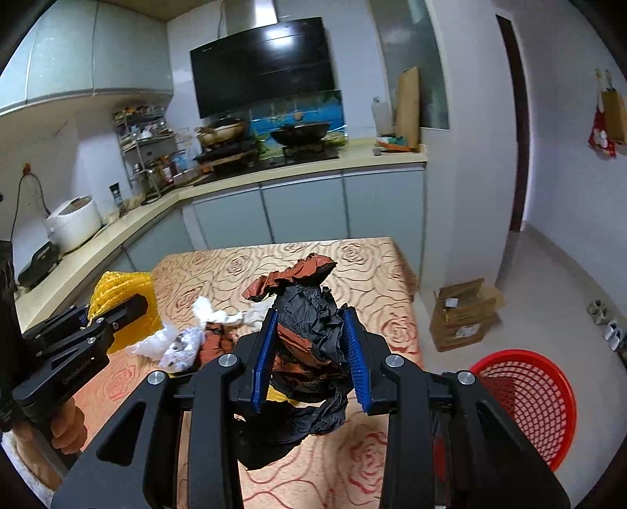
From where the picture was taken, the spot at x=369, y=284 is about 40.6 centimeters away.
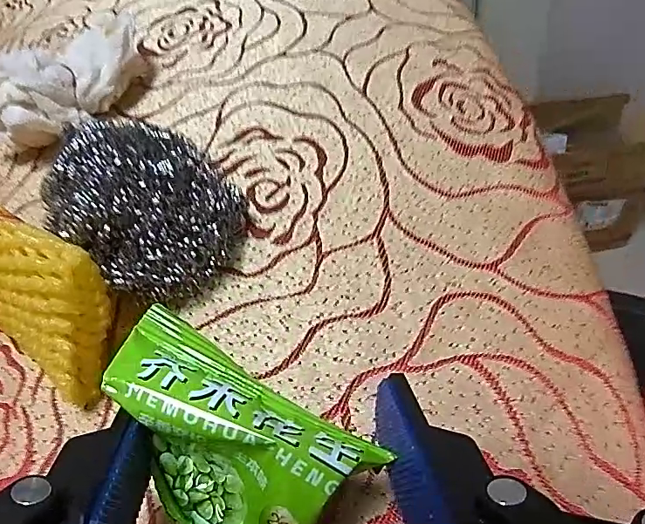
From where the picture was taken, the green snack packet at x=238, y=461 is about 9.9 centimeters away.
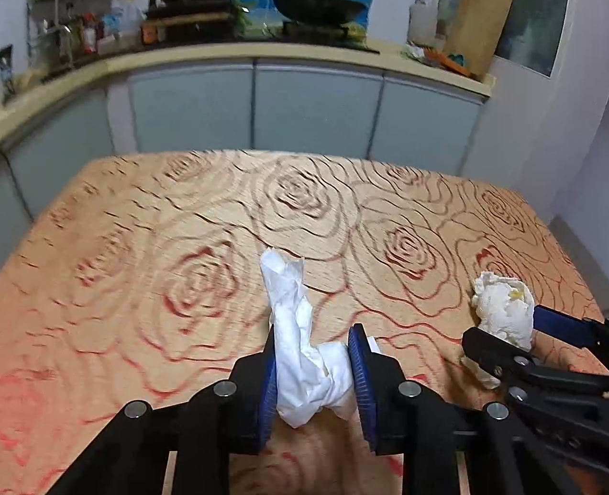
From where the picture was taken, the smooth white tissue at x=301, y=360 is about 10.6 centimeters away.
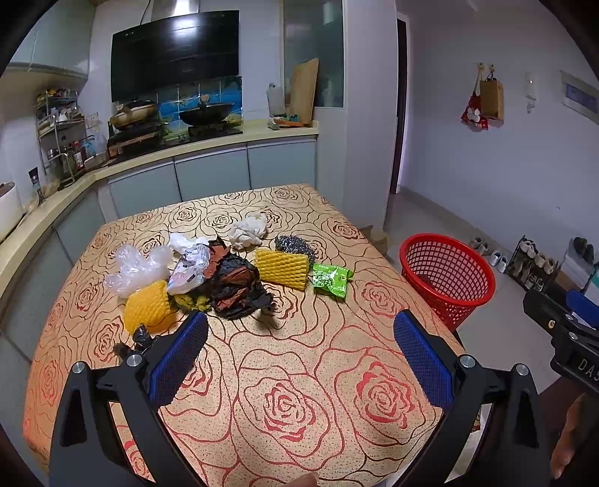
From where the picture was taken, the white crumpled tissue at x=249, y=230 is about 38.6 centimeters away.
